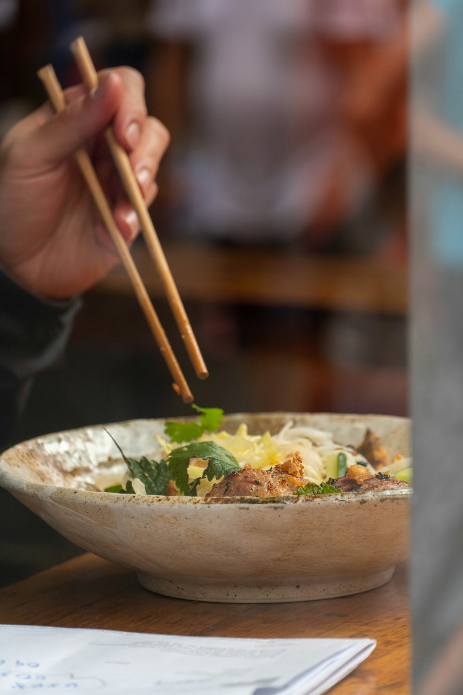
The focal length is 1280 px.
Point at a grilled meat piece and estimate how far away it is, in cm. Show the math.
Position in the image: (262, 481)
Opposite edges: (205, 495), (303, 472)
Size in the image = √((303 − 205)² + (495 − 472)²) = 101 px
Real size ≈ 4.6 cm
Depth = focal length × real size ÷ size in the image = 1280 × 4.6 ÷ 101 = 58.3 cm
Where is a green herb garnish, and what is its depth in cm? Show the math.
Position in the image: (205, 453)
Opposite edges: (169, 470), (234, 457)
Size in the image = √((234 − 169)² + (470 − 457)²) = 66 px
Real size ≈ 3.3 cm
Depth = focal length × real size ÷ size in the image = 1280 × 3.3 ÷ 66 = 64.0 cm
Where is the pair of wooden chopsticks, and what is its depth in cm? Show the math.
Position in the image: (144, 223)
Opposite edges: (71, 45), (191, 401)
Size in the image = √((191 − 71)² + (401 − 45)²) = 376 px
Real size ≈ 22.0 cm
Depth = focal length × real size ÷ size in the image = 1280 × 22.0 ÷ 376 = 74.9 cm
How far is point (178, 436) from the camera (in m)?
0.718
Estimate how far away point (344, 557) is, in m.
0.572
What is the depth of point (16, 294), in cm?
90.8
